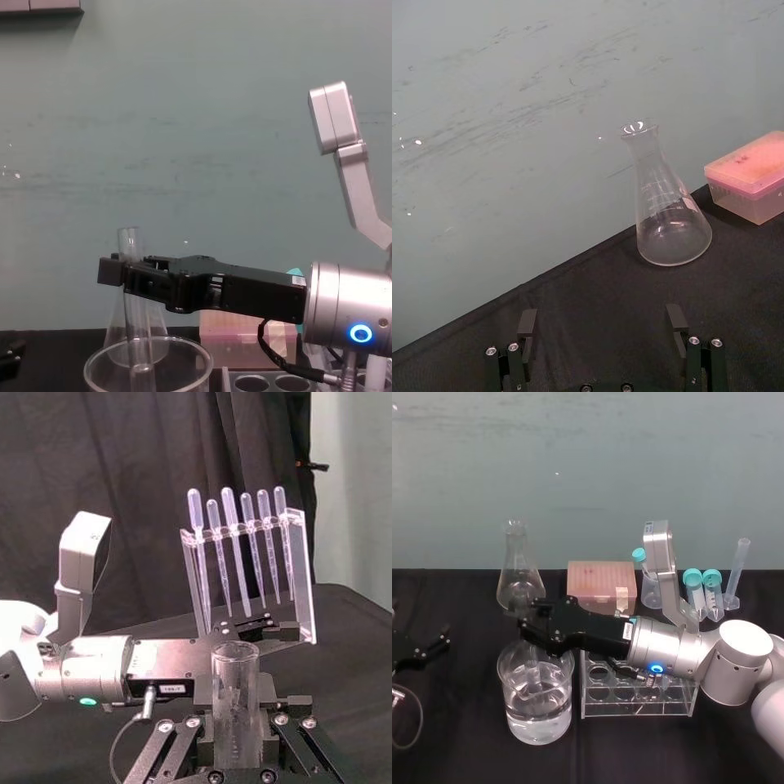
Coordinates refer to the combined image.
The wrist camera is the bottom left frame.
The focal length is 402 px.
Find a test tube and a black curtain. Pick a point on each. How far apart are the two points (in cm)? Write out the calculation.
Test tube: pixel (237, 687), depth ≈ 14.6 cm
Black curtain: pixel (34, 449), depth ≈ 113.3 cm
Gap across the image ≈ 59.7 cm
Depth gap = 113.3 - 14.6 = 98.7 cm
Total distance = sqrt(gap across the image^2 + depth gap^2) = sqrt(59.7^2 + 98.7^2) = 115.4 cm
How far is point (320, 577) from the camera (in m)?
1.546
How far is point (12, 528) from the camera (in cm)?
119.2
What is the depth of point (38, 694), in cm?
33.6
